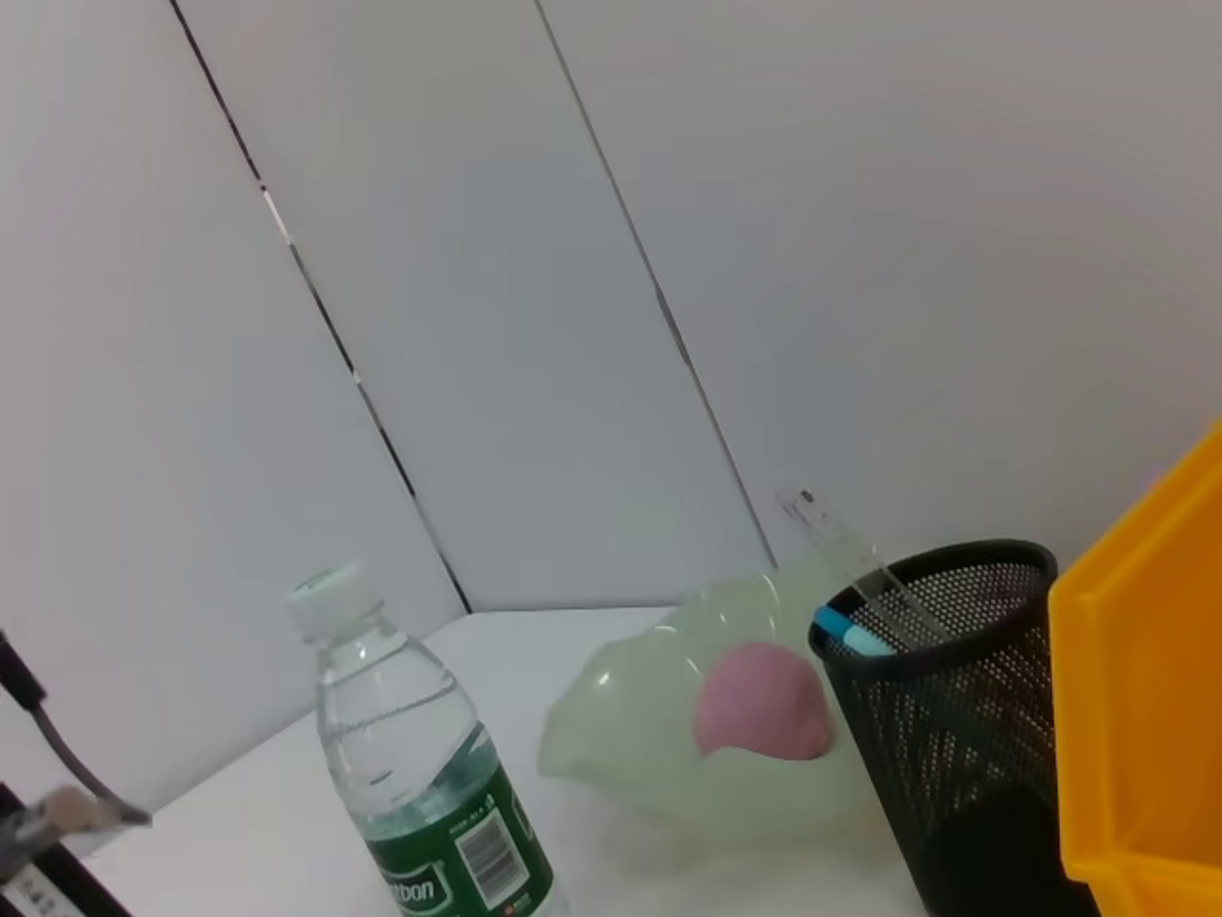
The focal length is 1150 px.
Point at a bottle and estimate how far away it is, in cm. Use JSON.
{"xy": [426, 786], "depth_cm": 43.0}
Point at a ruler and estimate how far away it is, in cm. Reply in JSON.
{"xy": [835, 535], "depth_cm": 41.0}
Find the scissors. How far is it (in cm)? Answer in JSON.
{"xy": [846, 627], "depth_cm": 36.9}
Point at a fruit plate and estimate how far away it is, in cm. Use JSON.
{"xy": [629, 736], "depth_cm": 57.0}
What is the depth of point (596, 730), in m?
0.559
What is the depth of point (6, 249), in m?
0.851
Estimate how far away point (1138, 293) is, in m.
0.500
